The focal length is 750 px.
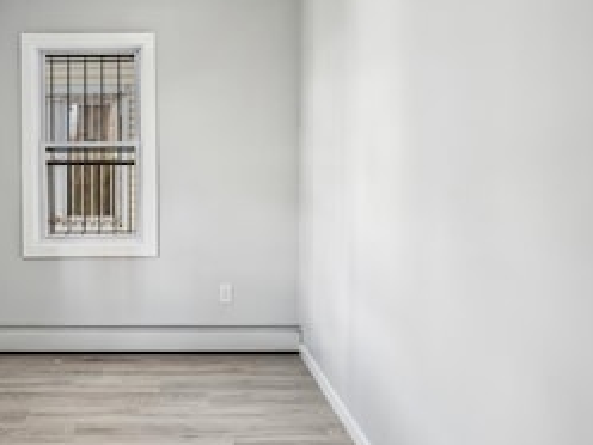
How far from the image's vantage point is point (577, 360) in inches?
65.5

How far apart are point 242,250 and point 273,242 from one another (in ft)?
0.69

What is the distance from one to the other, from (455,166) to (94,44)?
10.2 feet

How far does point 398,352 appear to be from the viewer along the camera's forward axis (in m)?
2.89

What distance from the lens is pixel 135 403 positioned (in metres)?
3.89

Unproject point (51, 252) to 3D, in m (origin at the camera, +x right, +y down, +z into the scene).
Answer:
(-1.60, 0.19, 4.71)

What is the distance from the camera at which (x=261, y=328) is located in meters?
5.00

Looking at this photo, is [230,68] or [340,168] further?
[230,68]

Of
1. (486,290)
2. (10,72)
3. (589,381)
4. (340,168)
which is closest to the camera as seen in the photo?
(589,381)

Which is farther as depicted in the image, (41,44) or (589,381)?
(41,44)

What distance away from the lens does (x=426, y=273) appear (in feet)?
8.42

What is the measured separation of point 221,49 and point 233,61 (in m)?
0.11

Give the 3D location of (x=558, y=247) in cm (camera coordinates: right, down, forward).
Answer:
(55, 5, 174)

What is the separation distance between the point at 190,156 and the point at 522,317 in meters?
3.26

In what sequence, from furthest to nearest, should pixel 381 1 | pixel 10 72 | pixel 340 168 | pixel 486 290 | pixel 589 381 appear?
pixel 10 72, pixel 340 168, pixel 381 1, pixel 486 290, pixel 589 381

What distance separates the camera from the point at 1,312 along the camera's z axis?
4673 millimetres

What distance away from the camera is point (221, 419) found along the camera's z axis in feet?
12.1

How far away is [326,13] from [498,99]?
2233mm

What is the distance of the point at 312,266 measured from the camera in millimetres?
4577

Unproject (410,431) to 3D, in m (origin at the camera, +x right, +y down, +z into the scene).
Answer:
(0.38, 0.72, 2.74)

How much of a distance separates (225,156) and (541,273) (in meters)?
3.29

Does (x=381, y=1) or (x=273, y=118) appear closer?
(x=381, y=1)

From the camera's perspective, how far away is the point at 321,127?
422cm
